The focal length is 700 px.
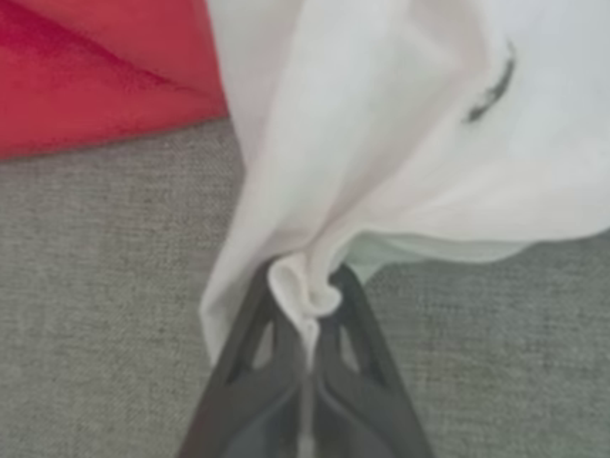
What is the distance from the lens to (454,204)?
0.10 m

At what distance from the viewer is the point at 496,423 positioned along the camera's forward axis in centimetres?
12.3

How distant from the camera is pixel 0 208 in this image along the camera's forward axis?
0.552 feet

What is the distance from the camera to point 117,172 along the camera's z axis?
158 millimetres

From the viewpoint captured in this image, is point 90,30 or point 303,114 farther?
point 90,30

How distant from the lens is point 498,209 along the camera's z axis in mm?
103

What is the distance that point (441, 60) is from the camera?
96 mm

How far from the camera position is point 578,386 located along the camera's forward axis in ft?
0.39

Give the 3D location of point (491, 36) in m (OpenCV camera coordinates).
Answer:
(0.025, -0.026, 0.095)

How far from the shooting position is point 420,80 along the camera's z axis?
0.10 meters

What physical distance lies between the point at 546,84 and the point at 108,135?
96 mm

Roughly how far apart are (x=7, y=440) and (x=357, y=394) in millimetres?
114

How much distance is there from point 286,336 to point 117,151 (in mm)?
87

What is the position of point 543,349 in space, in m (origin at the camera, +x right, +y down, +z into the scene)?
(0.041, 0.021, 0.122)

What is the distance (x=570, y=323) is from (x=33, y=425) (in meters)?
0.12

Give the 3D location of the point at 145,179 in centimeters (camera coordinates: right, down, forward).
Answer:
(-3.5, -1.1, 15.5)

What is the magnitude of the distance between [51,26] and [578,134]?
0.11m

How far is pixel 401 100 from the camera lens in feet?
0.32

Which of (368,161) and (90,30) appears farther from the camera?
(90,30)

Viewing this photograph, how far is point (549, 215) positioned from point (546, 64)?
0.071ft
